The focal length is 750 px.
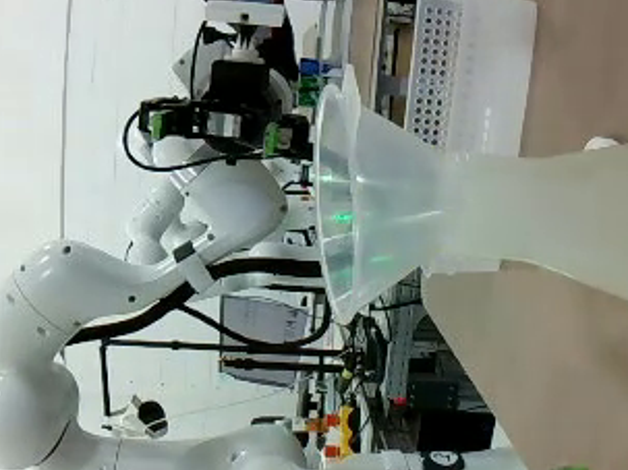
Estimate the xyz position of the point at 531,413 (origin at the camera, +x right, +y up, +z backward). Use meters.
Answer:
(0.188, -0.151, -0.616)

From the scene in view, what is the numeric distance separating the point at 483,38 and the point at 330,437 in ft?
5.551

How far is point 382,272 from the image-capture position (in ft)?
0.999

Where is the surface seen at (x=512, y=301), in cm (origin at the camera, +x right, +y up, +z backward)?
(18.7, -6.1, -68.8)

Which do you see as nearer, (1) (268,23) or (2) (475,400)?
(1) (268,23)

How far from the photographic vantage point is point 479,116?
0.688 m

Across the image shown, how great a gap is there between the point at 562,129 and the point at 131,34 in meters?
4.006

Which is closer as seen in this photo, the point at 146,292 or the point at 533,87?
the point at 533,87

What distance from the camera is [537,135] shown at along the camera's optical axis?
0.659 m

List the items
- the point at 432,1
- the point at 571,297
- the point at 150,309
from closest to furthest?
1. the point at 571,297
2. the point at 432,1
3. the point at 150,309

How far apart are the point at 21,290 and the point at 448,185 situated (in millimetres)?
652

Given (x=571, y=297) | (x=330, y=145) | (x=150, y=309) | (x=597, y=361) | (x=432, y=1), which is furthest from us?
(x=150, y=309)

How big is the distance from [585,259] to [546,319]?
1.037 ft

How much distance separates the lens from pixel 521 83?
68.3cm

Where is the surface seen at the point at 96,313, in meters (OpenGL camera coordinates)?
(-0.257, -0.091, -0.859)

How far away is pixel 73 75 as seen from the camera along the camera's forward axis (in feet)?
13.891

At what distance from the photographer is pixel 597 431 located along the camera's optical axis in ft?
1.616

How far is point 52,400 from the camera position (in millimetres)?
837

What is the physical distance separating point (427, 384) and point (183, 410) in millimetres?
2713

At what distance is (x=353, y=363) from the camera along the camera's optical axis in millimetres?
2334

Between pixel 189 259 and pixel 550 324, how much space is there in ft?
1.437

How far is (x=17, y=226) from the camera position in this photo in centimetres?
438.3

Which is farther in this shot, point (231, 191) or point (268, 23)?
point (231, 191)
